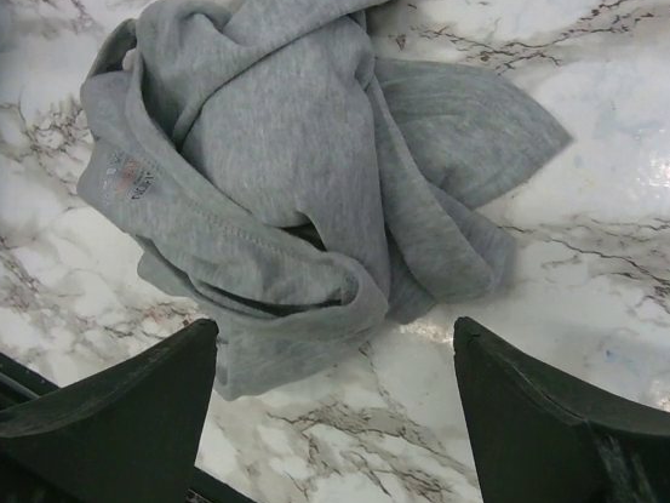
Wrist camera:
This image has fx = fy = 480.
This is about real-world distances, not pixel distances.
Prompt: I'd like to know the distance between pixel (536, 235) and pixel (190, 278).
Response: Going straight from pixel (536, 235) to pixel (190, 278) covers 5.9 in.

Prompt: I'd like to know the distance between pixel (508, 188) and pixel (280, 463).
Response: Going straight from pixel (508, 188) to pixel (280, 463) covers 8.0 in.

Prompt: I'd like to know the distance between pixel (5, 371) and pixel (345, 429).
Response: Going straight from pixel (5, 371) to pixel (345, 429) covers 13.4 in.

Prompt: Next: depth of pixel (5, 371) minus depth of pixel (280, 463).
Response: Along the optical axis, pixel (5, 371) lies beyond pixel (280, 463) by 5.6 in.

Prompt: Depth to pixel (190, 278), please.
Response: Pixel (190, 278) has a depth from the camera of 8.0 in.

